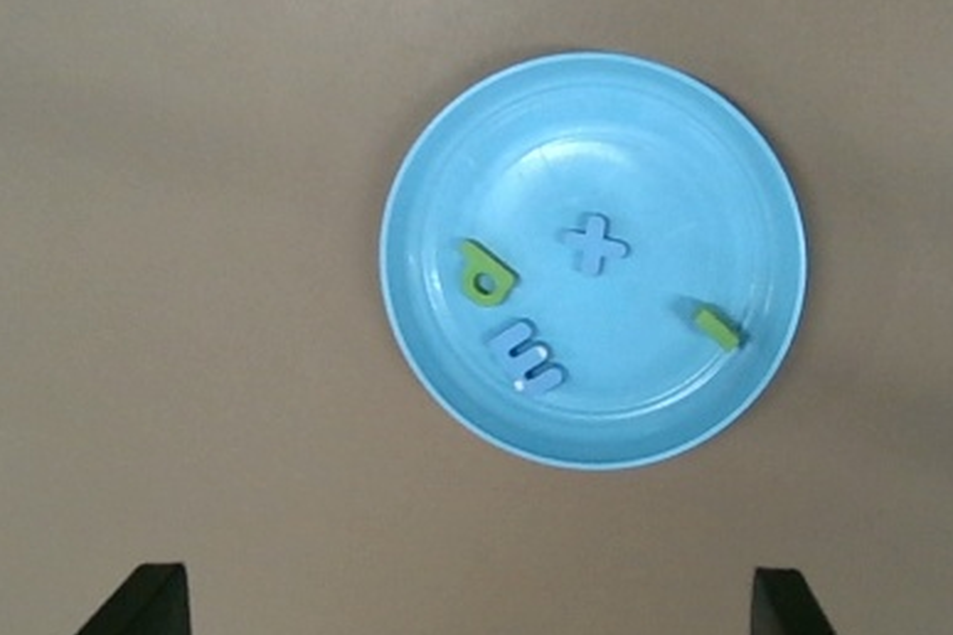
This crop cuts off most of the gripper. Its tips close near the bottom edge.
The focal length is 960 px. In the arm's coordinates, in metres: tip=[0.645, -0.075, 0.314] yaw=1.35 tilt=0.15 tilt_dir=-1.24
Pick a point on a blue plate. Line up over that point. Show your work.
Blue plate: at (597, 244)
Spot straight below the gripper: (591, 281)
Offset right in the picture ≈ 0.004 m
Offset up in the picture ≈ 0.019 m
Picture right, in the arm's axes = (cos(yaw), sin(yaw)) = (cos(1.35), sin(1.35)) = (0.219, 0.976)
Picture up, in the arm's axes = (-sin(yaw), cos(yaw)) = (-0.976, 0.219)
Move = offset right × picture right + offset up × picture up = 0.004 × (0.219, 0.976) + 0.019 × (-0.976, 0.219) = (-0.018, 0.008) m
New position = tip + move = (0.645, -0.075) + (-0.018, 0.008) = (0.627, -0.067) m
Distance to move = √((-0.018)² + 0.008²) = 0.01970 m
Lined up before moving (within 0.02 m)? 0.01970 < 0.02, so yes
